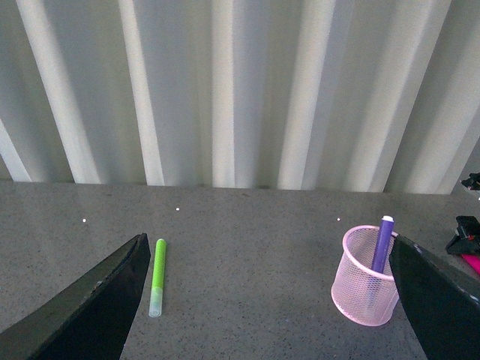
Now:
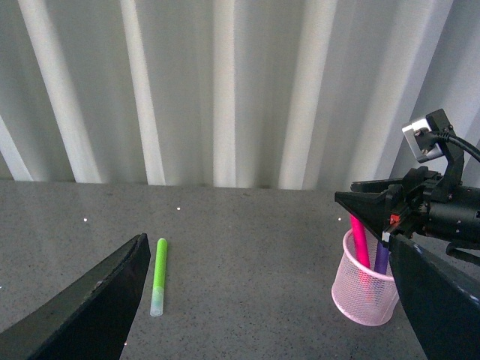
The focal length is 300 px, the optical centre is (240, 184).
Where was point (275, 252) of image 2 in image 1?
[274, 252]
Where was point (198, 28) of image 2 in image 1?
[196, 28]
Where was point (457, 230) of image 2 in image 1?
moved
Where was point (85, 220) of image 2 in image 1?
[84, 220]
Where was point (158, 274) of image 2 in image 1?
[157, 275]
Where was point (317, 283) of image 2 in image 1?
[316, 284]
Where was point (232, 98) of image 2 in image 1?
[231, 98]
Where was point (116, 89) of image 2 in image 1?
[115, 90]
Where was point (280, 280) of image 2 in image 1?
[279, 280]
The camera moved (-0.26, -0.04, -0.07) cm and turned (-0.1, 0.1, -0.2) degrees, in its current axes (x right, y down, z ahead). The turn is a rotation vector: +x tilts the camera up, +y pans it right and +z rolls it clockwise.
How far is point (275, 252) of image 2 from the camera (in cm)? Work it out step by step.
Same point in image 1: (274, 252)
Lens distortion: small
Corrected for the turn = (274, 252) rotated by (0.1, -0.1, 0.2) degrees = (273, 252)
Disparity in x = 273 - 275 = -2 px, too small to triangulate
Estimated depth ~ 49.4 cm
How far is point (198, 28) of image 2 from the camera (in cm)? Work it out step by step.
Same point in image 1: (196, 28)
Lens distortion: small
Corrected for the turn = (196, 28) rotated by (0.1, -0.1, 0.2) degrees = (196, 27)
Disparity in x = 196 - 198 = -2 px, too small to triangulate
Estimated depth ~ 52.1 cm
